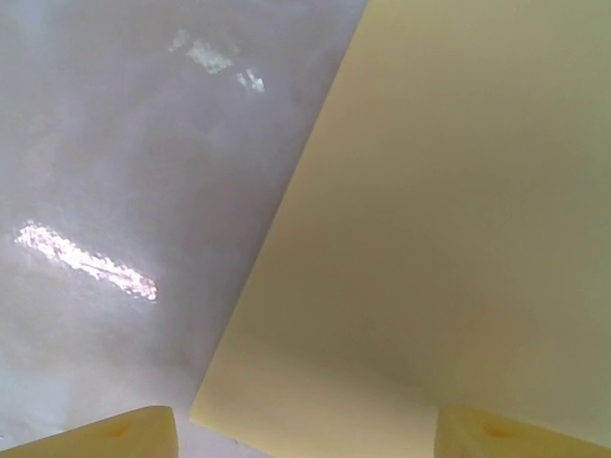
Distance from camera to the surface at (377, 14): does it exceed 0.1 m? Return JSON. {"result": false}
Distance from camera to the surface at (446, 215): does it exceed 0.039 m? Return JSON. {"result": true}
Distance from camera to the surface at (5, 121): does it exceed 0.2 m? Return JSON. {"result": false}
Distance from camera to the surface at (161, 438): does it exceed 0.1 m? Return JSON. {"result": false}
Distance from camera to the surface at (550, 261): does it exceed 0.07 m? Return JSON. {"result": true}
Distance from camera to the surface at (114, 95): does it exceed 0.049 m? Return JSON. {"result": true}
